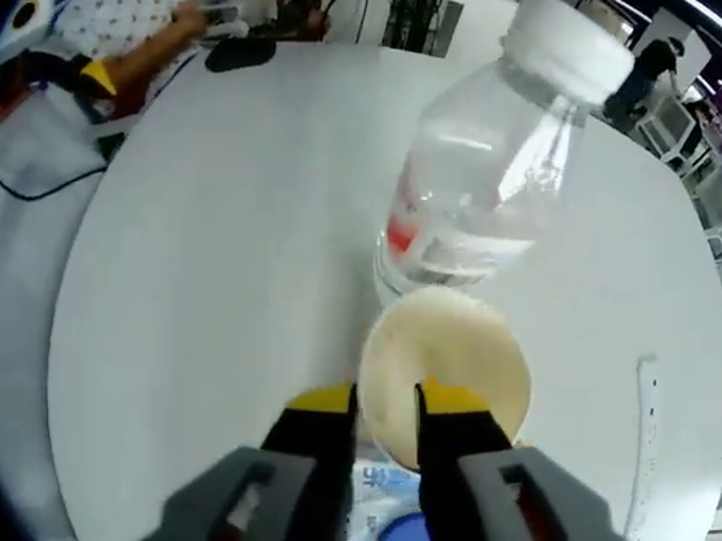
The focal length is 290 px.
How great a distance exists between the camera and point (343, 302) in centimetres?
18.2

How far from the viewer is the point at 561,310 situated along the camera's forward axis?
19.5 centimetres

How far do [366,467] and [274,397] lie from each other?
0.067m

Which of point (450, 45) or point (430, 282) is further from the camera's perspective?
point (450, 45)

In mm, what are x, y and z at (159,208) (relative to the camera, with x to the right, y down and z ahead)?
(-170, -49, 194)

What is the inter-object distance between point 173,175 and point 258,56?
0.205 metres

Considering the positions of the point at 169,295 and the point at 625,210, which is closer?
the point at 169,295

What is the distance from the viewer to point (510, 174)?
0.214ft

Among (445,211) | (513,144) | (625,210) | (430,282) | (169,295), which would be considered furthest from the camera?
(625,210)

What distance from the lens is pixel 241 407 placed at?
5.88 inches

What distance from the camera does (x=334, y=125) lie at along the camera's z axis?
24.5 centimetres

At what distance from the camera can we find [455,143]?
0.235ft

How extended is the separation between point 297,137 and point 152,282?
0.565 ft

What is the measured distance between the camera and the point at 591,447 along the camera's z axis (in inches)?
5.81

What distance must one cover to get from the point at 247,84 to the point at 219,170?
0.142m

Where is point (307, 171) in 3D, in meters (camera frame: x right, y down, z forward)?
(-0.044, -0.079, 0.220)

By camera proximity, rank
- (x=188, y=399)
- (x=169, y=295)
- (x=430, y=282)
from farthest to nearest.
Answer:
(x=169, y=295) > (x=188, y=399) > (x=430, y=282)

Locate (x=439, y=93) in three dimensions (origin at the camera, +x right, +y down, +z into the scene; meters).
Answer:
(0.090, -0.212, 0.289)

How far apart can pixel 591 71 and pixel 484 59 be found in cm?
195.0

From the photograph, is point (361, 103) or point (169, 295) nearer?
point (169, 295)

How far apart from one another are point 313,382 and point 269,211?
0.123 m

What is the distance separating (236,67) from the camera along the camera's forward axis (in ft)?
0.910

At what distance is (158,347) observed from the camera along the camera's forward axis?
6.10 inches
